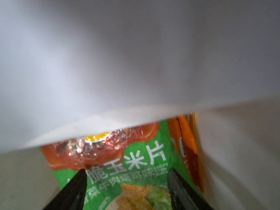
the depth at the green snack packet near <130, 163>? It's roughly 3.6 in from the lens.
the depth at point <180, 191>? It's roughly 2.9 in from the lens.
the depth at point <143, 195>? It's roughly 3.9 in from the lens.
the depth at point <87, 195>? It's roughly 3.7 in from the lens.
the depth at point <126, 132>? It's roughly 3.5 in from the lens.
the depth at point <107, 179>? It's roughly 3.7 in from the lens.
